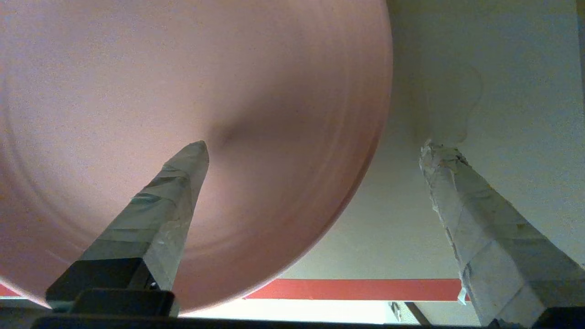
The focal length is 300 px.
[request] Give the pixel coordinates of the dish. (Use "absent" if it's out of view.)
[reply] (183, 68)
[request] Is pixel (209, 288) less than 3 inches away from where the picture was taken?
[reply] Nope.
